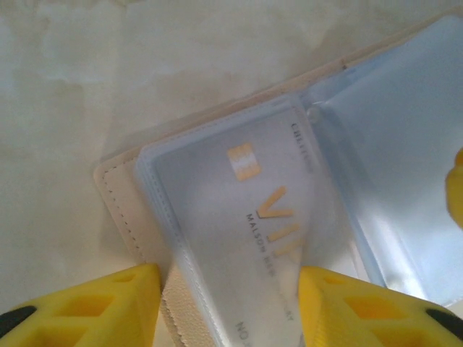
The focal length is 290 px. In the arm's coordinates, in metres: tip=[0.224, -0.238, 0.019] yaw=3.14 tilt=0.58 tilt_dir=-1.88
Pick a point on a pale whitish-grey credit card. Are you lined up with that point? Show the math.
Pale whitish-grey credit card: at (230, 186)
Going straight down, the gripper lands at: (229, 279)
Offset right in the picture ≈ 0.000 m
Offset up in the picture ≈ 0.031 m
Picture right, in the arm's axes = (cos(yaw), sin(yaw)) = (cos(3.14), sin(3.14)) = (-1.000, 0.002)
Picture up, in the arm's axes = (-sin(yaw), cos(yaw)) = (-0.002, -1.000)
Move = offset right · picture right + offset up · picture up = 0.000 · (-1.000, 0.002) + 0.031 · (-0.002, -1.000) = (0.000, -0.031) m
New position = tip + move = (0.224, -0.238) + (0.000, -0.031) = (0.224, -0.269) m
Distance to move = √(0.000² + (-0.031)²) = 0.031 m
Lined up (within 0.02 m)? 0.031 ≥ 0.02, so no
